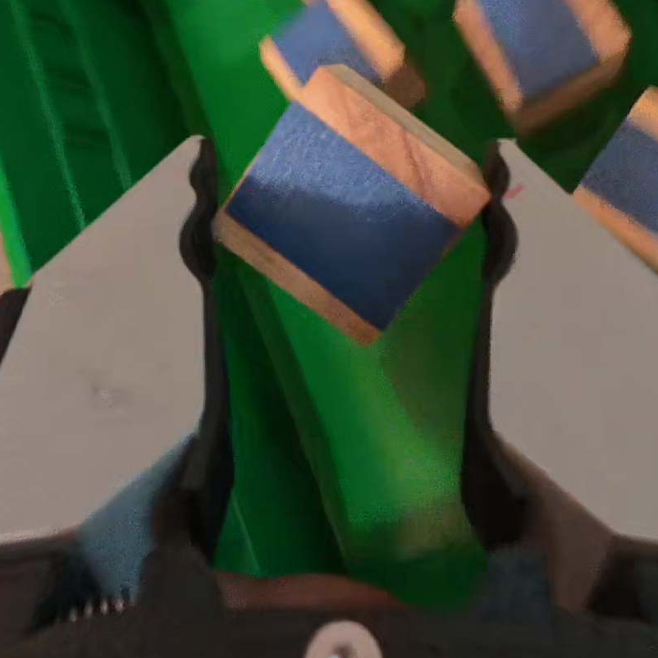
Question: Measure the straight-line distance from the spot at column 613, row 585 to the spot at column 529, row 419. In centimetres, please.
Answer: 1.7cm

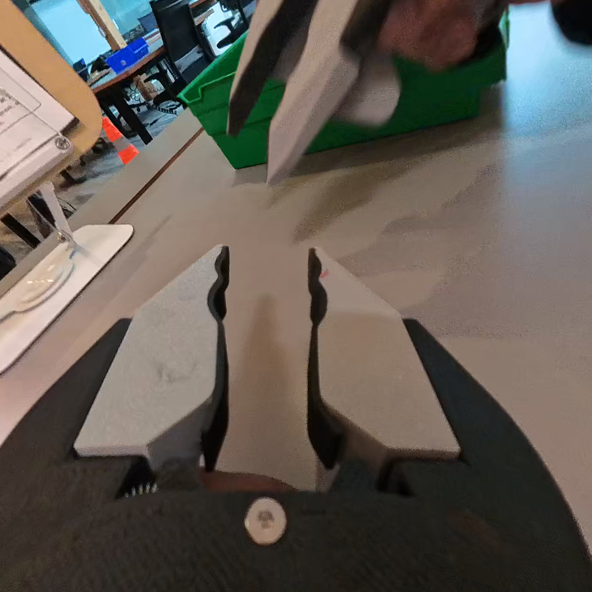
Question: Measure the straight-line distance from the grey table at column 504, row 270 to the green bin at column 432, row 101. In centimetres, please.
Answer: 17.7cm

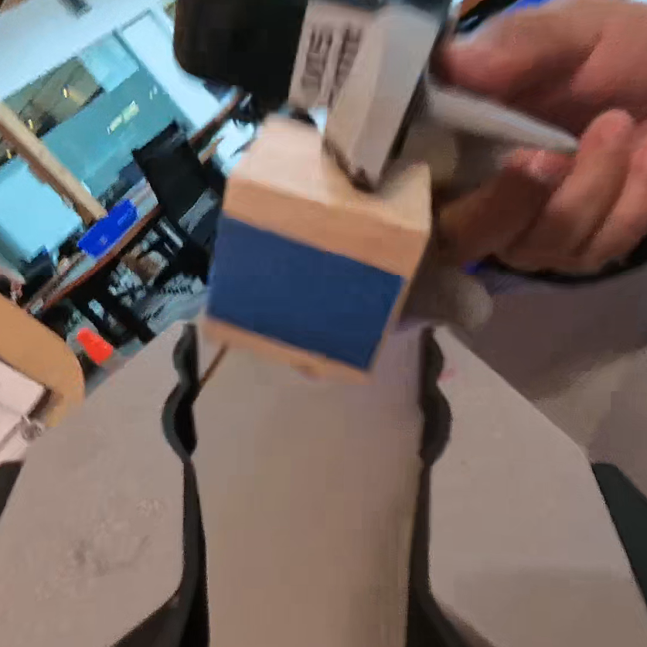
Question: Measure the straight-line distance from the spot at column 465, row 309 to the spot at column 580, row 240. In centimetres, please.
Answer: 5.0cm

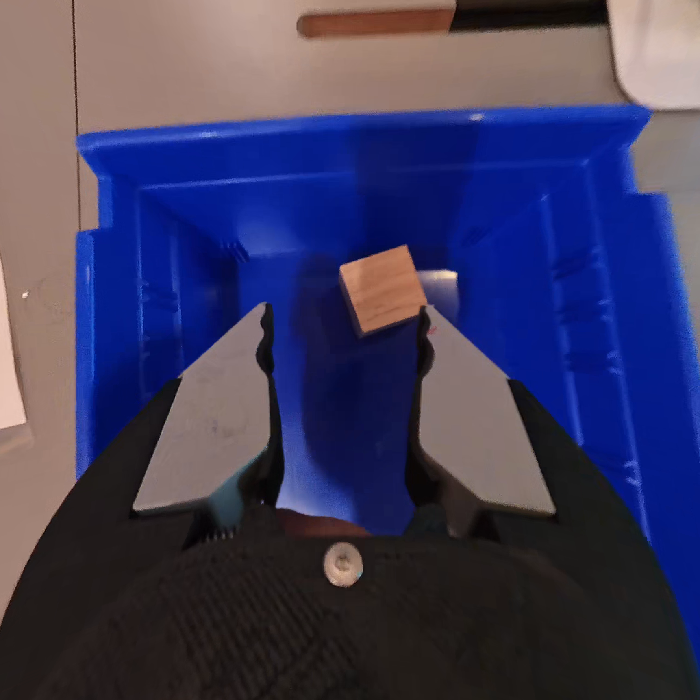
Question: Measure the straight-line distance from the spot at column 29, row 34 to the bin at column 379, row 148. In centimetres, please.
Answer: 27.8cm

